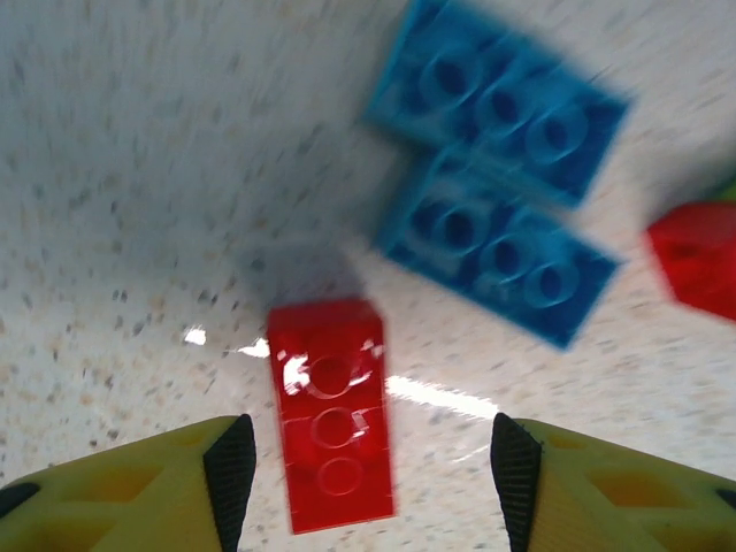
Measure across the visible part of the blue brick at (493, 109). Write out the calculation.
Real size ≈ 3.2 cm
Endpoints: (470, 160), (528, 38)
Apparent size = √((528 - 470)² + (160 - 38)²) = 135 px
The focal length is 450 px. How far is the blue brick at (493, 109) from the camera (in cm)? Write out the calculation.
Distance from the camera = focal length · real size / apparent size = 450 · 3.2 / 135 = 10.7 cm
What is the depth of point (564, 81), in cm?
11.2
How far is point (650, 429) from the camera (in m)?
0.172
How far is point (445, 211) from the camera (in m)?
0.116
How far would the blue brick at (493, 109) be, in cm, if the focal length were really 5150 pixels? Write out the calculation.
Distance from the camera = focal length · real size / apparent size = 5150 · 3.2 / 135 = 122.1 cm
